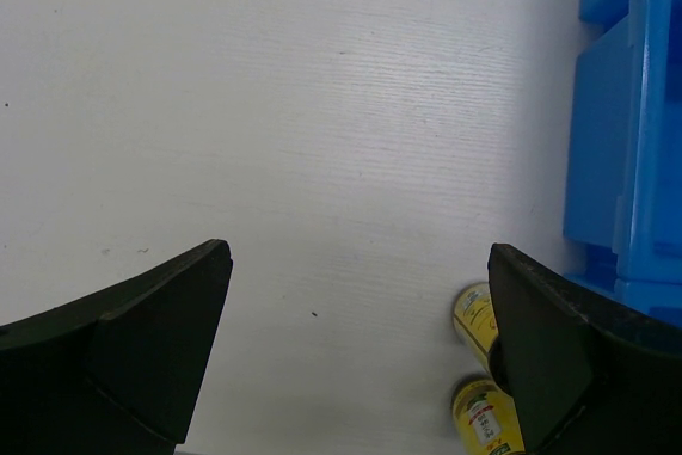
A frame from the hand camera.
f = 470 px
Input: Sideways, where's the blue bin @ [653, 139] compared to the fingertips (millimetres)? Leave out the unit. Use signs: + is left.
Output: -135
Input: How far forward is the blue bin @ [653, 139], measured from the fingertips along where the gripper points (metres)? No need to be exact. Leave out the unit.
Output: 0.08
